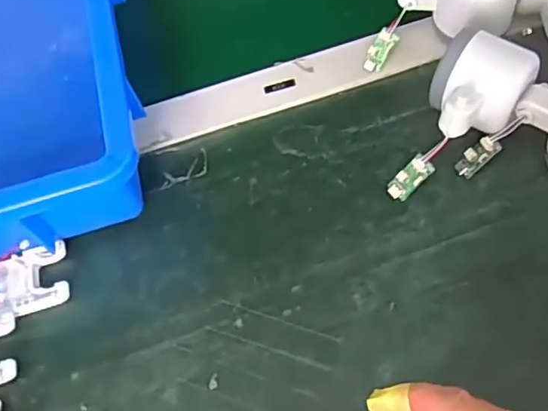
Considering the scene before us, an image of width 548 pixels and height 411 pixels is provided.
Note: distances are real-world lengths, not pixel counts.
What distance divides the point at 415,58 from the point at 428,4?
0.039 meters

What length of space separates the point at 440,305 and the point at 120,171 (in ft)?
0.656

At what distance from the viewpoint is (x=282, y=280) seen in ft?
1.203

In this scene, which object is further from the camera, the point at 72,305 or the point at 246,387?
the point at 72,305

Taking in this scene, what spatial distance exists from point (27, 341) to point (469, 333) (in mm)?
263

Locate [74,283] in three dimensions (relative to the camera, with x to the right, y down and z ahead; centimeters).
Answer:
(-12.4, 4.9, 38.8)

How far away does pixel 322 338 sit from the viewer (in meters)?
0.345

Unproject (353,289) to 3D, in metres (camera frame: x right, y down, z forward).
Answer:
(0.049, 0.052, 0.356)

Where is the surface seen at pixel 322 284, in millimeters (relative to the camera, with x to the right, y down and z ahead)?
(31, 49, 360)

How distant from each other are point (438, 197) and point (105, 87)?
0.218 m

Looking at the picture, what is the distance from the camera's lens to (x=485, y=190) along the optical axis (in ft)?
1.229

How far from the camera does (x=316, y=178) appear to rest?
39.9cm

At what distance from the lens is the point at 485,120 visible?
1.194 feet

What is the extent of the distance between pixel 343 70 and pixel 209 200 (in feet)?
0.460

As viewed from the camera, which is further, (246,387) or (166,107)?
(166,107)

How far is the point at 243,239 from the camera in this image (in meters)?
0.385

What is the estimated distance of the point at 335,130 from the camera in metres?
0.416

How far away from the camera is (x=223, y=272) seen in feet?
1.235

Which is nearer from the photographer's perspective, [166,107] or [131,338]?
[131,338]

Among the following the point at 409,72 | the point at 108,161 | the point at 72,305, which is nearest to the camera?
the point at 108,161

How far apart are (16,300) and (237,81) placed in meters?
0.209

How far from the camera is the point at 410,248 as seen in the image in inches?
14.33

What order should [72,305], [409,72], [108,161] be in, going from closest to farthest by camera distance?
[108,161] → [72,305] → [409,72]
